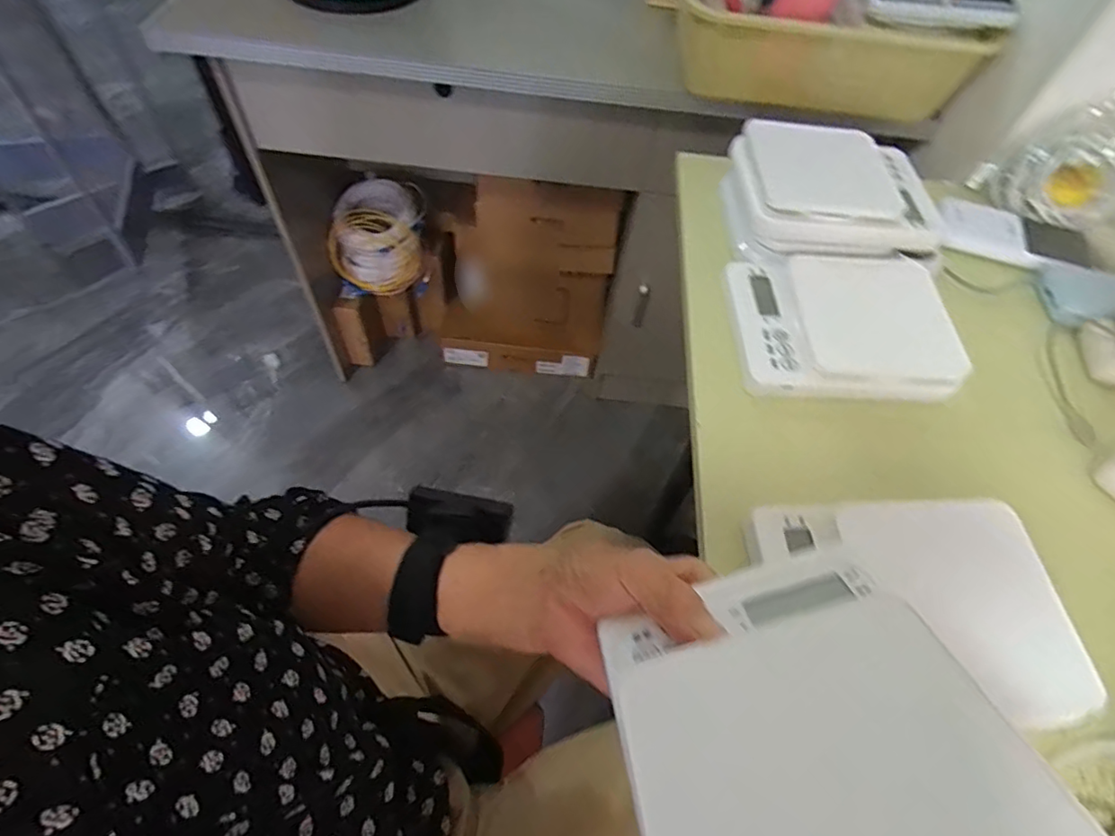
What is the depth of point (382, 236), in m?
1.109
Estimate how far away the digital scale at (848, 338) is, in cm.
47.0
